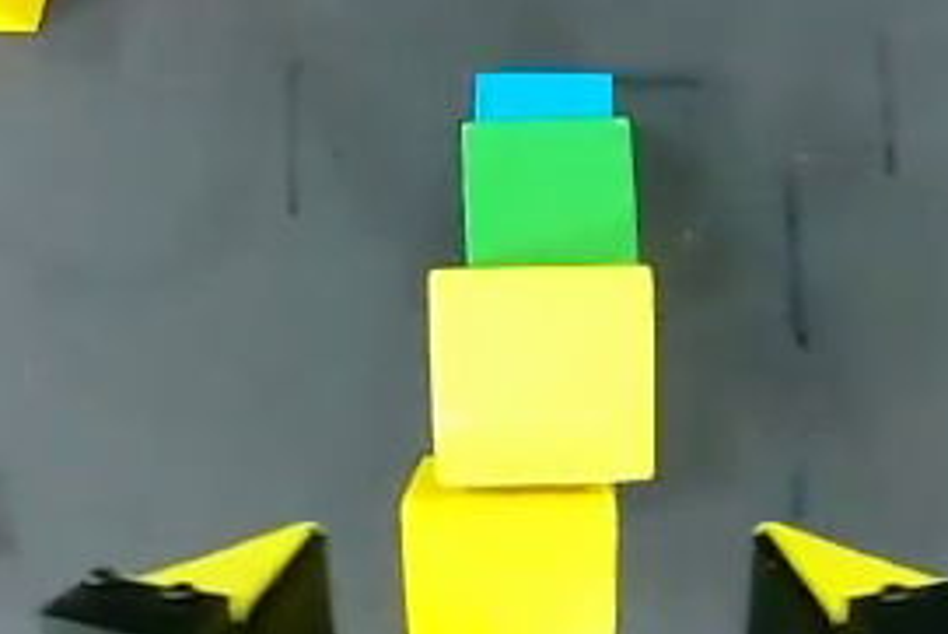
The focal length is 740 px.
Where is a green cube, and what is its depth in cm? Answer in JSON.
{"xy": [547, 190], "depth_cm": 12.8}
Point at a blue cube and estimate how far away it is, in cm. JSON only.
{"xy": [536, 96], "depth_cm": 15.7}
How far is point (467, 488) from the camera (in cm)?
10.0
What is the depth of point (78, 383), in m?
0.178
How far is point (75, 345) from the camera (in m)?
0.178
